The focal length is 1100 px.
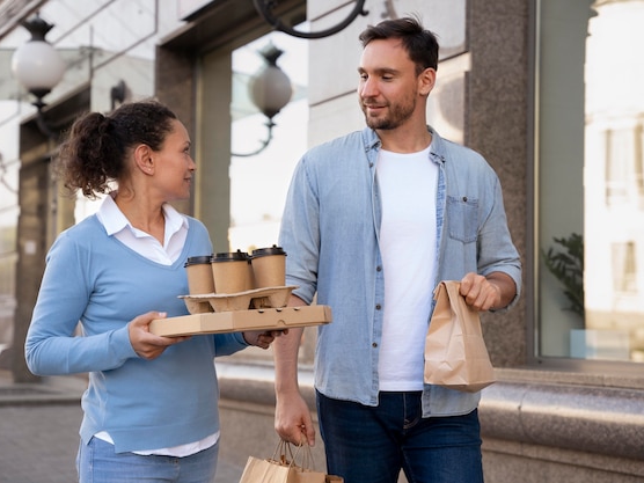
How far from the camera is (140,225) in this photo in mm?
3041

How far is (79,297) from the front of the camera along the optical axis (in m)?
2.88

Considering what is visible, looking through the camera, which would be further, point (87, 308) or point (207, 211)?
point (207, 211)

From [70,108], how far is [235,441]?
7.19 m

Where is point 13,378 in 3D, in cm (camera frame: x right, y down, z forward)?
(-427, 189, 1518)

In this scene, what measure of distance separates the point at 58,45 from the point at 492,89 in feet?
29.8

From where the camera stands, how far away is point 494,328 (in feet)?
19.0

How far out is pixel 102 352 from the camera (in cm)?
277

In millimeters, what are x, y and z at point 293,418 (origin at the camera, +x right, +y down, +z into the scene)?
(-79, 493, 3046)

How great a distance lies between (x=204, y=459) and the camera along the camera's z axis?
9.78 feet

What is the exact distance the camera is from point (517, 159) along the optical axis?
5934 millimetres

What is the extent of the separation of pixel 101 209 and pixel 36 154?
13.1m

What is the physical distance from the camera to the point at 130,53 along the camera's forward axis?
10882 millimetres

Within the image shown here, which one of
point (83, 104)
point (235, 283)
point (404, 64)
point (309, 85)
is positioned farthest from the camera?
point (83, 104)

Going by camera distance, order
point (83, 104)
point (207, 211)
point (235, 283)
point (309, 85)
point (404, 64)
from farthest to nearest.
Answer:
1. point (83, 104)
2. point (207, 211)
3. point (309, 85)
4. point (404, 64)
5. point (235, 283)

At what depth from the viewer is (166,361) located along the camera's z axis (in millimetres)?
2935

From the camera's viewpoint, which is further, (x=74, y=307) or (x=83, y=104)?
(x=83, y=104)

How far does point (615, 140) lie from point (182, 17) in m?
4.72

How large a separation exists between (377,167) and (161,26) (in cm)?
708

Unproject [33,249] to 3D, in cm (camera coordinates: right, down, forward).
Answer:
(-412, 12, 1566)

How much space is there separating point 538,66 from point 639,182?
92 centimetres

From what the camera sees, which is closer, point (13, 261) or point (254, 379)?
point (254, 379)

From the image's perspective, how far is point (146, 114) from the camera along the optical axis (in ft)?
9.99
